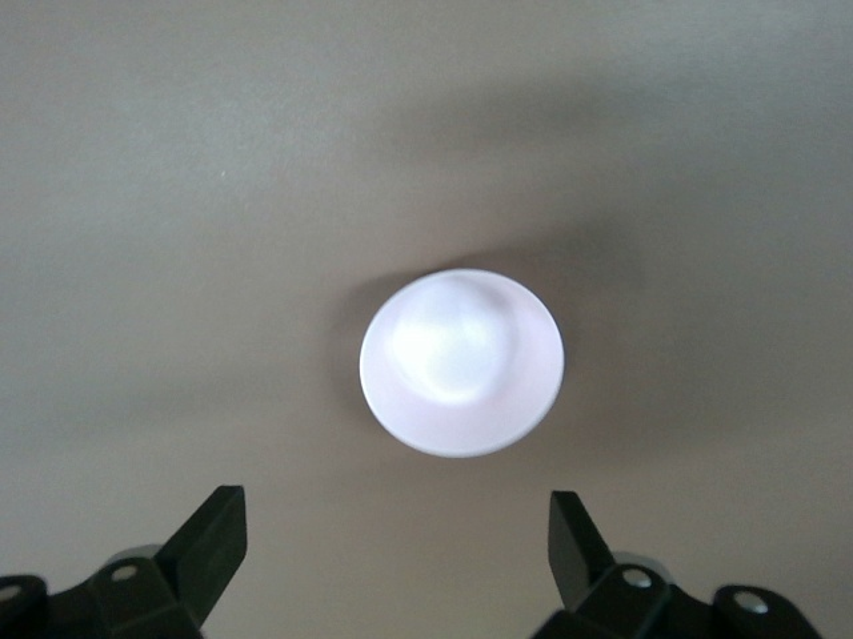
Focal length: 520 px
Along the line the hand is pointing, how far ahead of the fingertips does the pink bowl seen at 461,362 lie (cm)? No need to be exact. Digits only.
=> 18
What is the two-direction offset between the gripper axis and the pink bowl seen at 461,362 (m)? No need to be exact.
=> right by 0.03 / up by 0.02
